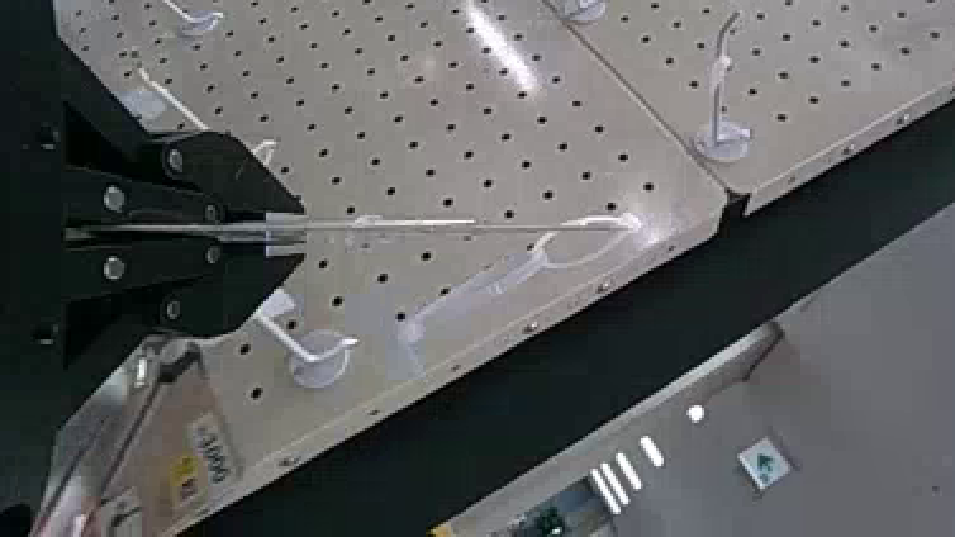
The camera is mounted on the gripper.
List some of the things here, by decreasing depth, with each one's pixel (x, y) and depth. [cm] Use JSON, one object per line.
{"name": "white display hook", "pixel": [723, 140], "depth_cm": 36.2}
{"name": "white display hook", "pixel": [490, 284], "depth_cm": 32.6}
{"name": "white display hook", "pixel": [317, 363], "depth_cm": 30.1}

